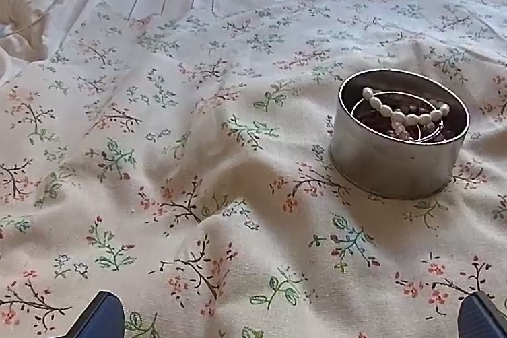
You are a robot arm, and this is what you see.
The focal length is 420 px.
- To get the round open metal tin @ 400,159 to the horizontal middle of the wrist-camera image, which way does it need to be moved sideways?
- Left
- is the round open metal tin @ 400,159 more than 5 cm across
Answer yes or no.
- Yes
